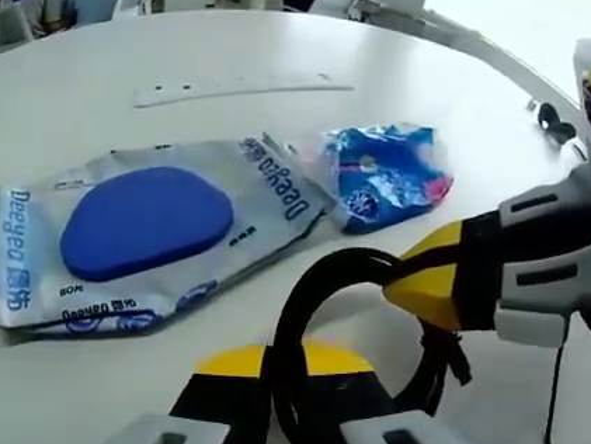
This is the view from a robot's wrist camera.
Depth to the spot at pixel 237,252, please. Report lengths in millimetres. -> Approximately 165 mm.
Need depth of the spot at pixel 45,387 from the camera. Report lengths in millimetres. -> Around 93 mm.
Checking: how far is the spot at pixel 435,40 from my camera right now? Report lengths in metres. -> It's about 1.903 m away.
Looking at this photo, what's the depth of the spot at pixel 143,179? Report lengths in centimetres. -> Roughly 17.9 cm from the viewpoint.
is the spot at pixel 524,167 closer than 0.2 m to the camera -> No.
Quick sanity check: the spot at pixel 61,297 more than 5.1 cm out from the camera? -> Yes.
